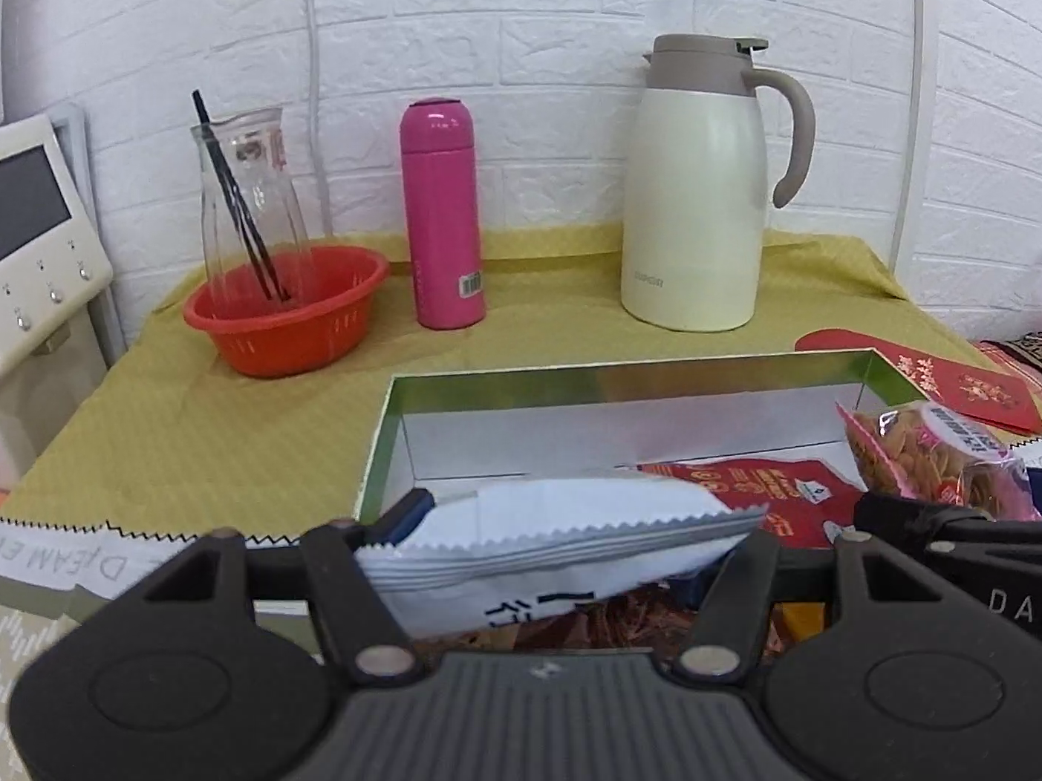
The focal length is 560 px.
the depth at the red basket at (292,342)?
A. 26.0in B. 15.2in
B
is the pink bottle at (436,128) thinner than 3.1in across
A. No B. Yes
B
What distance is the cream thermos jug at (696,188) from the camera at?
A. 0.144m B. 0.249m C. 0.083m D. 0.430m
D
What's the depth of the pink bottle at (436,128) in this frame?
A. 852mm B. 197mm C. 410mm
C
